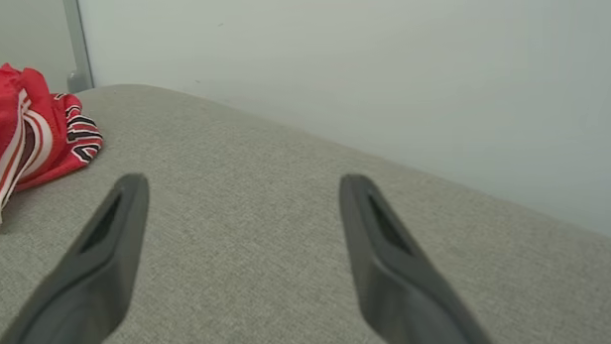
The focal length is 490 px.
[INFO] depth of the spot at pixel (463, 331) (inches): 2.9
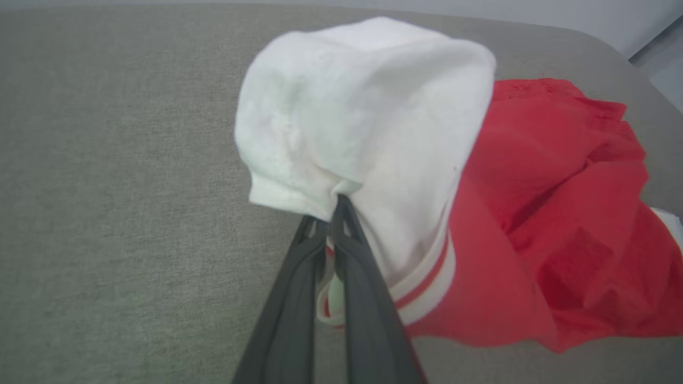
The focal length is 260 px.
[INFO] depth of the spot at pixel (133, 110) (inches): 7.8
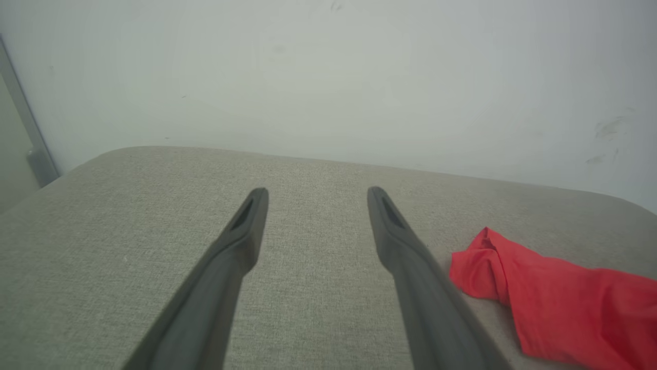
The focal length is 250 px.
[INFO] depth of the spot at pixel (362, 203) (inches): 13.5
